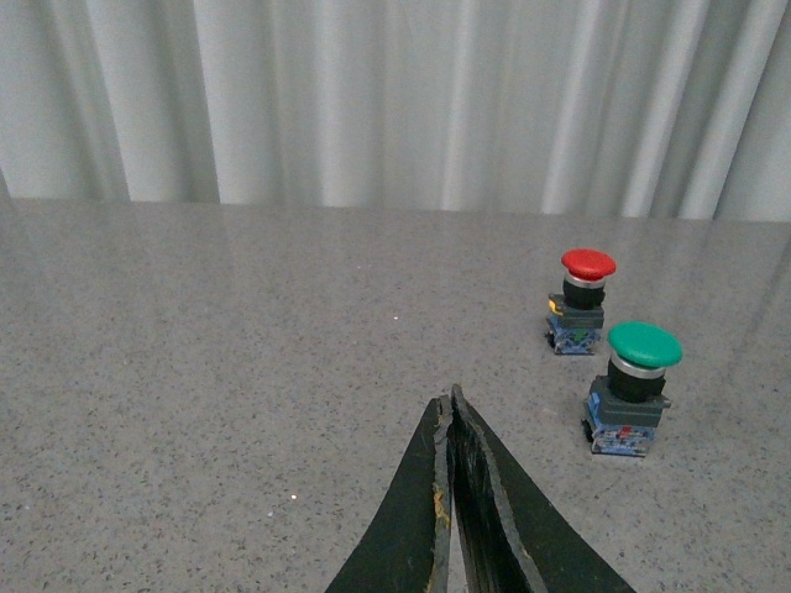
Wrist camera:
In terms of width, is the red button at 586,264 larger than 2 cm? Format: JSON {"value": true}
left or right: which way should the green button at 644,345 move to be centred horizontally in the shot? Format: JSON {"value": "left"}
